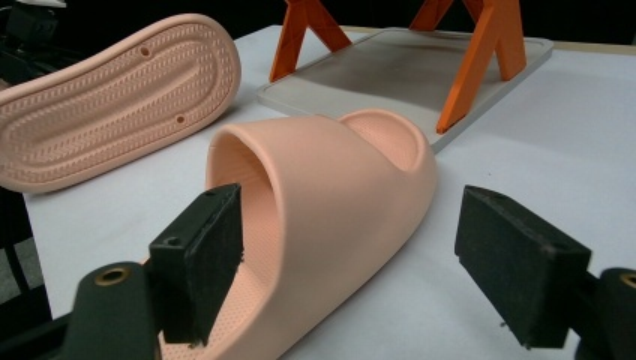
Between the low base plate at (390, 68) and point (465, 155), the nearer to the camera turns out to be point (465, 155).
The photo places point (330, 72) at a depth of 398 millimeters.
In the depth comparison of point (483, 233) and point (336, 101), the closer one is point (483, 233).
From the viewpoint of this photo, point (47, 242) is 258 millimeters away.
